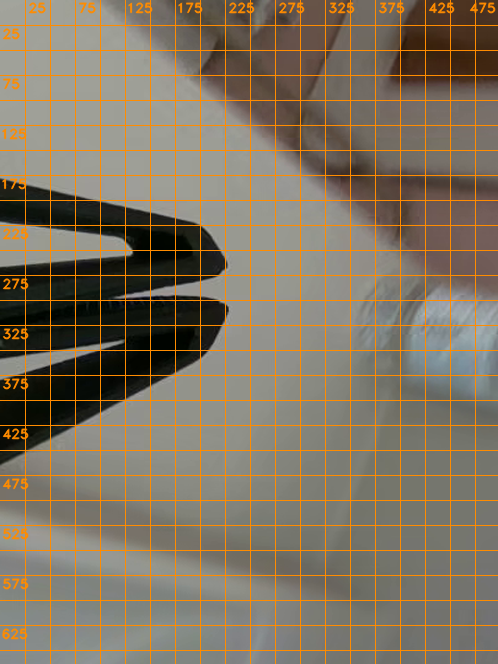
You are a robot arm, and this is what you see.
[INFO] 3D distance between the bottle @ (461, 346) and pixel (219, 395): 169mm
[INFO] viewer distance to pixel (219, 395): 508mm
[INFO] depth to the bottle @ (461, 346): 557mm
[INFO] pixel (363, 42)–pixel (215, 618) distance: 575mm
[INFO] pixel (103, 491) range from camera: 449mm
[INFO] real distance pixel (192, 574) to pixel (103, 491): 66mm
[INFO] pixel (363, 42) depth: 800mm
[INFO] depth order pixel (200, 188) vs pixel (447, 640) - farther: pixel (447, 640)
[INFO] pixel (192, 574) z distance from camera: 425mm
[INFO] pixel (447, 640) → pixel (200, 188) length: 321mm
